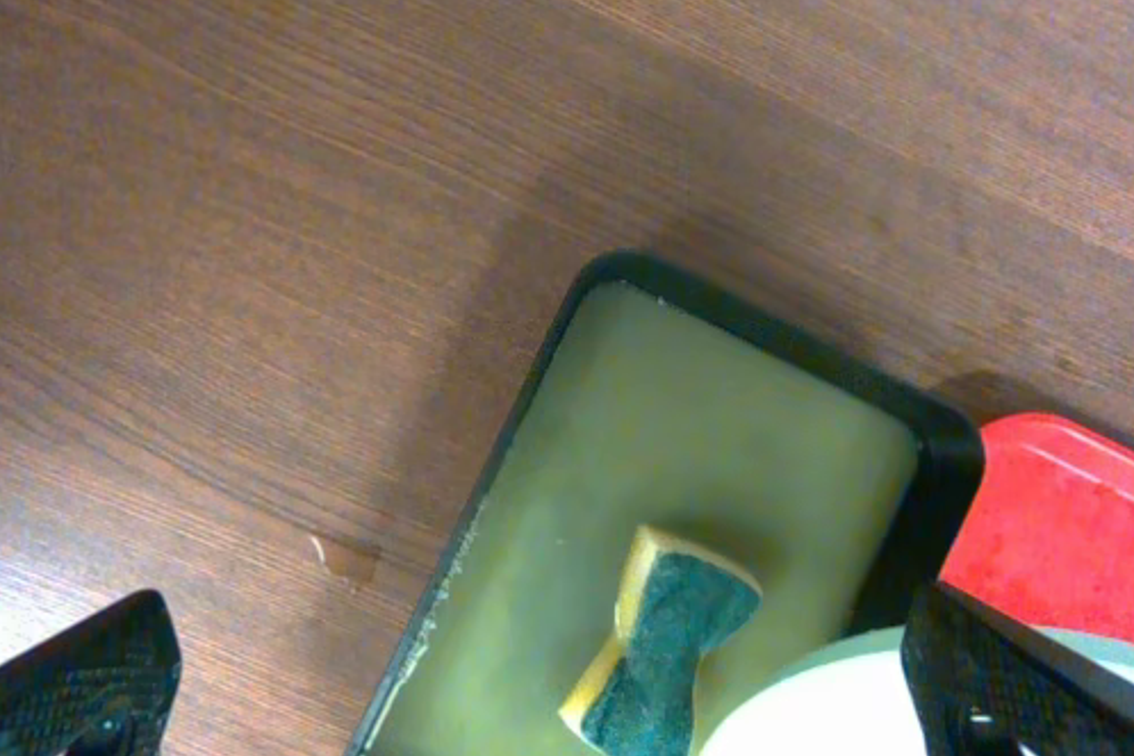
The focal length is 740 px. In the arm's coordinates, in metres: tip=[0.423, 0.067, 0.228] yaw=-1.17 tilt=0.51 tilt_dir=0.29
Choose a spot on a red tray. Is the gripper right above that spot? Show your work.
Red tray: at (1107, 549)
Where the gripper would land: (512, 468)
Gap right in the image ≈ 0.282 m
Gap up in the image ≈ -0.038 m
Image right, in the arm's axes = (cos(yaw), sin(yaw)) = (cos(-1.17), sin(-1.17)) = (0.390, -0.921)
Image up, in the arm's axes = (-sin(yaw), cos(yaw)) = (0.921, 0.390)
Move = gap right · image right + gap up · image up = 0.282 · (0.390, -0.921) + (-0.038) · (0.921, 0.390) = (0.075, -0.275) m
Goal = tip + move = (0.423, 0.067) + (0.075, -0.275) = (0.498, -0.208) m
Length of the move = √(0.075² + (-0.275)²) = 0.285 m
Lined up (within 0.02 m)? 0.285 ≥ 0.02, so no
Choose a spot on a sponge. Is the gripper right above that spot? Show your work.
Sponge: at (688, 600)
Where the gripper would land: (512, 468)
Gap right in the image ≈ 0.073 m
Gap up in the image ≈ -0.053 m
Image right, in the arm's axes = (cos(yaw), sin(yaw)) = (cos(-1.17), sin(-1.17)) = (0.390, -0.921)
Image up, in the arm's axes = (-sin(yaw), cos(yaw)) = (0.921, 0.390)
Move = gap right · image right + gap up · image up = 0.073 · (0.390, -0.921) + (-0.053) · (0.921, 0.390) = (-0.020, -0.088) m
Goal = tip + move = (0.423, 0.067) + (-0.020, -0.088) = (0.403, -0.021) m
Length of the move = √((-0.020)² + (-0.088)²) = 0.090 m
Lined up (within 0.02 m)? 0.090 ≥ 0.02, so no
